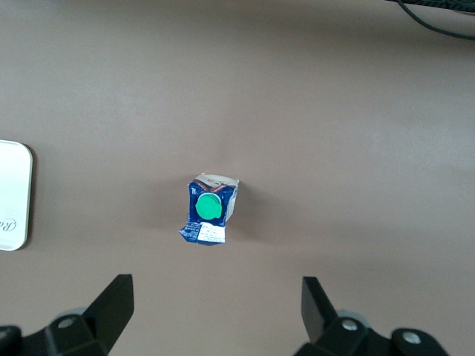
Q: Quick one: fingertip distance to the milk at (209, 211)?
A) 203 mm B) 884 mm C) 97 mm D) 423 mm
A: A)
